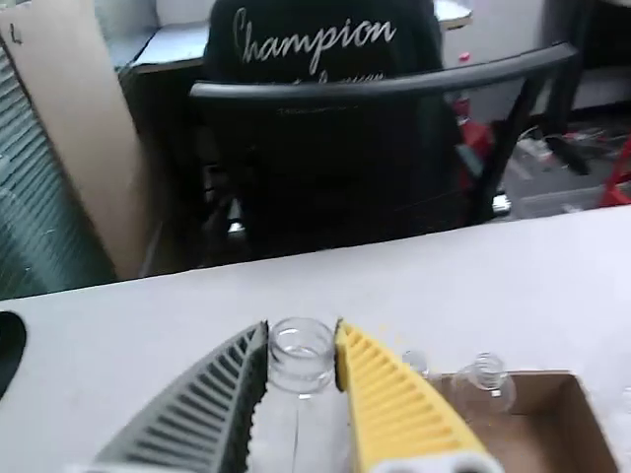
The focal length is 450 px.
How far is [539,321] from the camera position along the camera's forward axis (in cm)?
40.5

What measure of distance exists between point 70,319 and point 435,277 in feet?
1.185

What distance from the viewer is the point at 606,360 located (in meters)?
0.378

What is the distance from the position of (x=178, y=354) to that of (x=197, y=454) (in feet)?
1.159

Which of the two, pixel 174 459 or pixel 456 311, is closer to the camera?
pixel 174 459

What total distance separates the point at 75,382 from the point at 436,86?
47.7 centimetres

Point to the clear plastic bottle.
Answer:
(298, 360)

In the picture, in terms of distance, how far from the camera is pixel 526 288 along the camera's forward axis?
431 mm

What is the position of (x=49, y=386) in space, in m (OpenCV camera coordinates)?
(-0.225, 0.134, 0.392)

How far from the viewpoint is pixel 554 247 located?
46.5cm

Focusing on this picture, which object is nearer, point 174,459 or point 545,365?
point 174,459

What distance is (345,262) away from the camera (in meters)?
0.479

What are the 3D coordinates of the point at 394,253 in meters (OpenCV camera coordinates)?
(0.094, 0.022, 0.480)

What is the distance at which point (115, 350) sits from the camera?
0.415m

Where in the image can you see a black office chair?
(335,148)

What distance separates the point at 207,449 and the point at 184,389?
0.051 feet

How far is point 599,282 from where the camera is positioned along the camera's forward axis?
0.432 m

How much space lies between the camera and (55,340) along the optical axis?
42.0 centimetres
